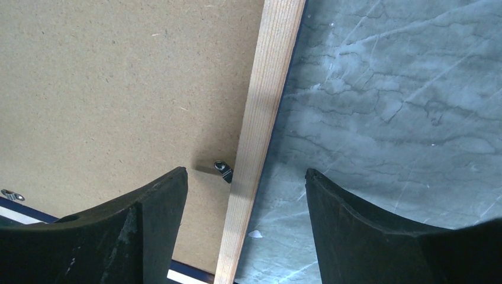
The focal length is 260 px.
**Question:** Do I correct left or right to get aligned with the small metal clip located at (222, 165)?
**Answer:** From what I can see, left.

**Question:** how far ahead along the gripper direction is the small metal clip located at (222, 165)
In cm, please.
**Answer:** Estimated 0.8 cm.

